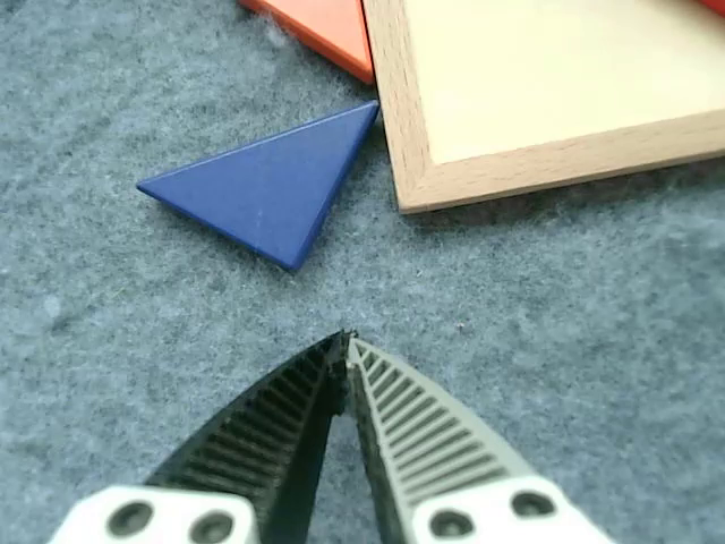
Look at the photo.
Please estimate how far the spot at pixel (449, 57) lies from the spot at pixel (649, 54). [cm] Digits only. 5.0
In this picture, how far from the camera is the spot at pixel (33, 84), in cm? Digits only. 14.6
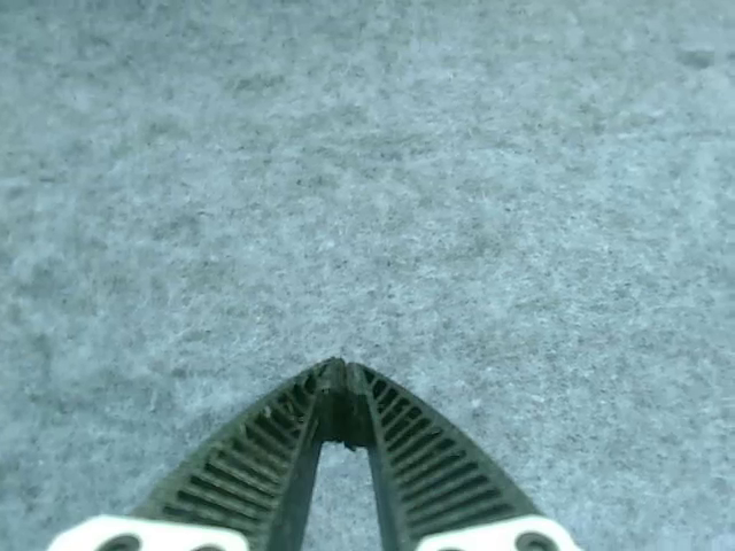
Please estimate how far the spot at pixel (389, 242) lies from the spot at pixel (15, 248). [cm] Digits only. 12.0
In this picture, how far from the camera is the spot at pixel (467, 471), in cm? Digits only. 9.1
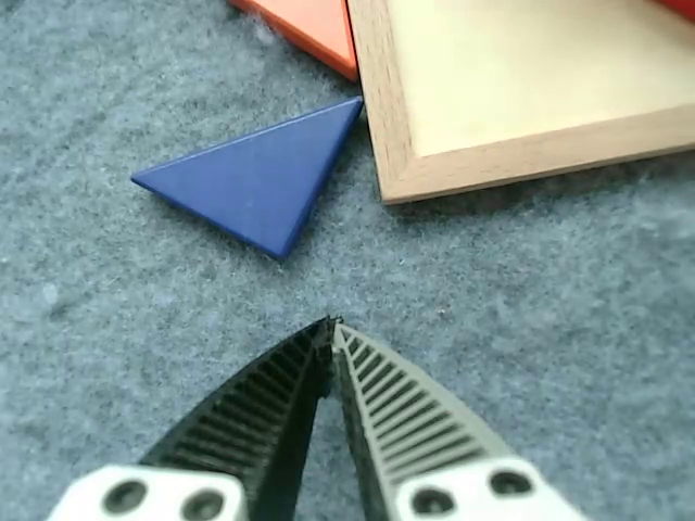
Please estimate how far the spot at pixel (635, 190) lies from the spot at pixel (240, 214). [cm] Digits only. 10.3
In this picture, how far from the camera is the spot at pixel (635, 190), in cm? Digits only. 12.8
